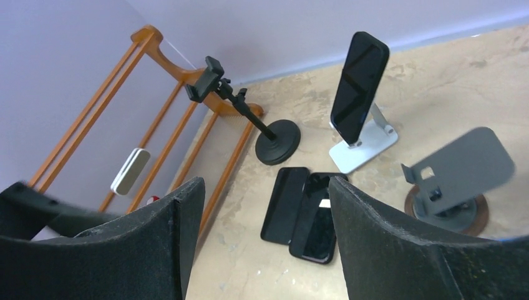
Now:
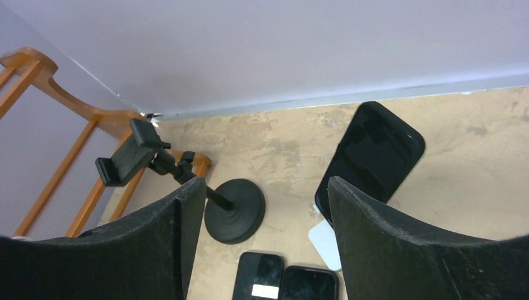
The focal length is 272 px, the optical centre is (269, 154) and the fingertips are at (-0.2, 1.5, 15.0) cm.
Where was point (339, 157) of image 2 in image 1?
[342, 78]
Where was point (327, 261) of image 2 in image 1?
[340, 168]
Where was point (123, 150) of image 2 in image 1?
[201, 78]
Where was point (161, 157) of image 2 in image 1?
[224, 86]
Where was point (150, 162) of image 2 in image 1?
[216, 88]
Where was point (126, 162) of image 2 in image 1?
[202, 85]
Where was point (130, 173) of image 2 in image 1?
[204, 93]
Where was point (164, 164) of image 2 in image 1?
[225, 91]
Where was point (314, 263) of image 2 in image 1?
[331, 170]
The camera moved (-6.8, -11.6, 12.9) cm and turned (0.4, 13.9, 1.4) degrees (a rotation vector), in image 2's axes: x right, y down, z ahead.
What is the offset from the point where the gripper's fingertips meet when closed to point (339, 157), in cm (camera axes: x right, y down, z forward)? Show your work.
Match in image 1: (342, 78)
Lens distortion: small
Without the rotation = (342, 78) rotated by (-0.4, -13.9, -1.4) degrees = (272, 82)
Shift in y = 82 - 157 = -75 px
Pixels from centre = 82 - 154 = -72 px
Depth = (focal length · move down - pixels from centre · move ahead) / shift = (272 · (-11.6) - (-72) · 12.9) / (-75) = (-3155.2 - (-928.8)) / (-75) = -2226.4 / (-75) = 29.7 cm
Right of the camera = (x - centre x) · depth / focal length = (339 - 269) · 29.7 / 272 = 7.6 cm
Down from the camera = (y - centre y) · depth / focal length = (157 - 154) · 29.7 / 272 = 0.3 cm
From the fingertips = (right, down, depth) - fingertips = (7.6, 0.3, 29.7) - (-0.2, 1.5, 15.0) = (7.8, -1.2, 14.7) cm
Between the fingers? no
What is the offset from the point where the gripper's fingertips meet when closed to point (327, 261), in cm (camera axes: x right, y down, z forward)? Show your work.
Match in image 1: (340, 168)
Lens distortion: small
Without the rotation = (340, 168) rotated by (-0.4, -13.9, -1.4) degrees = (273, 169)
Shift in y = 169 - 261 = -92 px
Pixels from centre = 169 - 154 = 15 px
Depth = (focal length · move down - pixels from centre · move ahead) / shift = (272 · (-11.6) - 15 · 12.9) / (-92) = (-3155.2 - 193.5) / (-92) = -3348.7 / (-92) = 36.4 cm
Right of the camera = (x - centre x) · depth / focal length = (327 - 269) · 36.4 / 272 = 7.8 cm
Down from the camera = (y - centre y) · depth / focal length = (261 - 154) · 36.4 / 272 = 14.3 cm
From the fingertips = (right, down, depth) - fingertips = (7.8, 14.3, 36.4) - (-0.2, 1.5, 15.0) = (8.0, 12.8, 21.4) cm
Between the fingers? no
